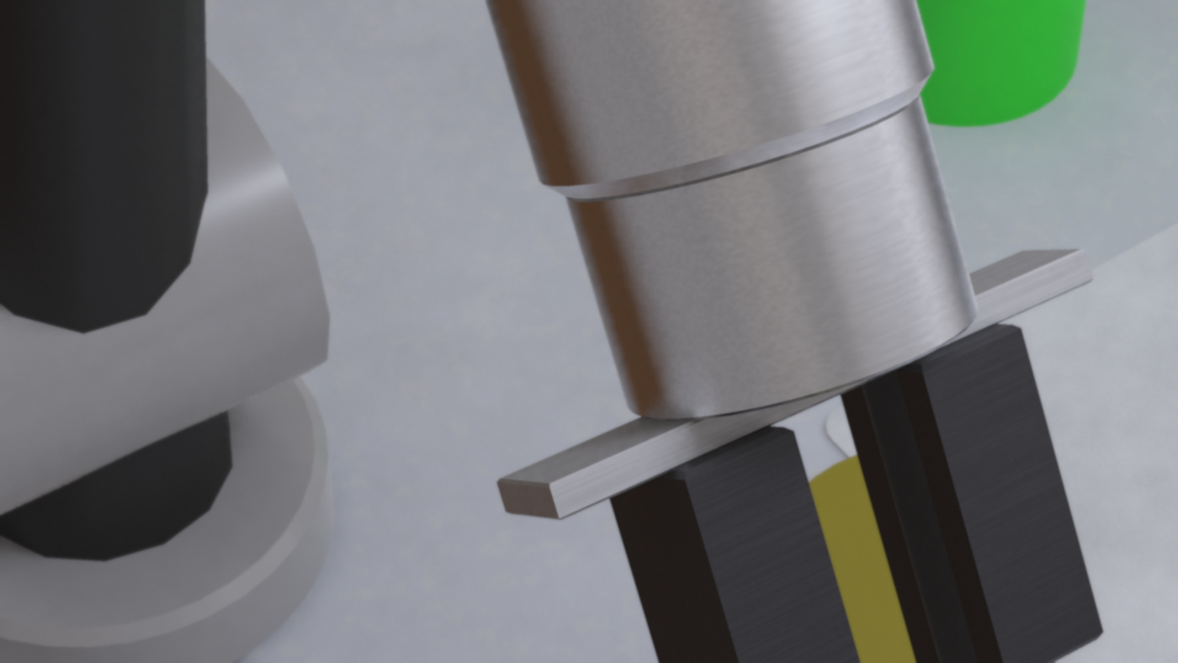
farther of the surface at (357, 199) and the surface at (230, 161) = the surface at (357, 199)
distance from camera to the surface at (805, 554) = 47.9 centimeters
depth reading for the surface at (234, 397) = 88.0 centimeters
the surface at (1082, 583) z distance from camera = 50.8 centimeters
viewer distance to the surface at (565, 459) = 47.2 centimeters
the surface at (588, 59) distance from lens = 45.7 centimeters
